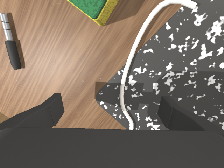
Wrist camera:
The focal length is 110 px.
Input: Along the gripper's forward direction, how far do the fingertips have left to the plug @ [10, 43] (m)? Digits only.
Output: 0.043
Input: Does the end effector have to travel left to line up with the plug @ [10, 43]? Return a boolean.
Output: true
